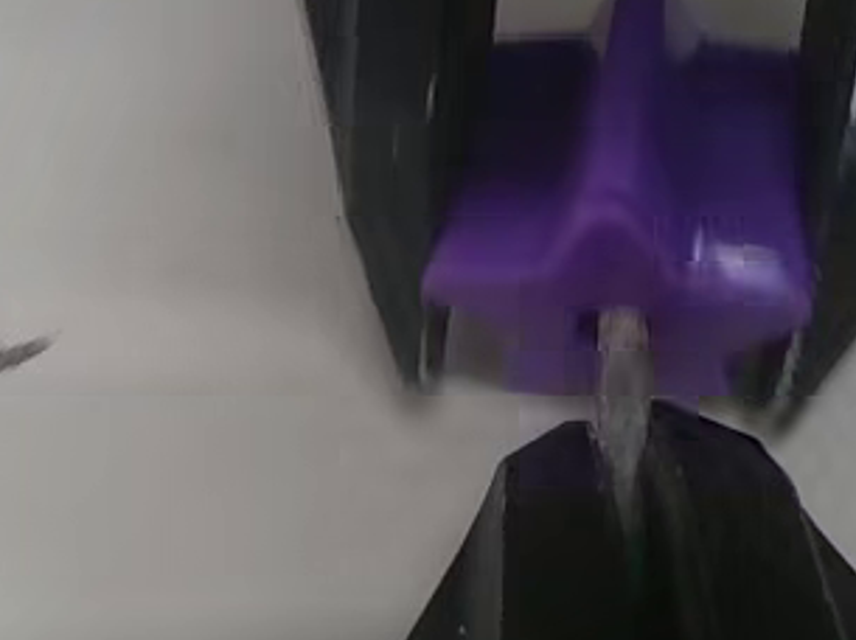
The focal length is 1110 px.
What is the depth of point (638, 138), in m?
0.090
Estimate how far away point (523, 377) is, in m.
0.103
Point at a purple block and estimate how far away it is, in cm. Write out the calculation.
Location: (632, 195)
Endpoints: (460, 172), (803, 187)
Span in the image = sqrt((803 - 460)^2 + (187 - 172)^2) = 343 px
True span: about 2.9 cm
Depth = focal length * true span / span in the image = 1110 * 2.9 / 343 = 9.4 cm
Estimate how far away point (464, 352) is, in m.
0.109
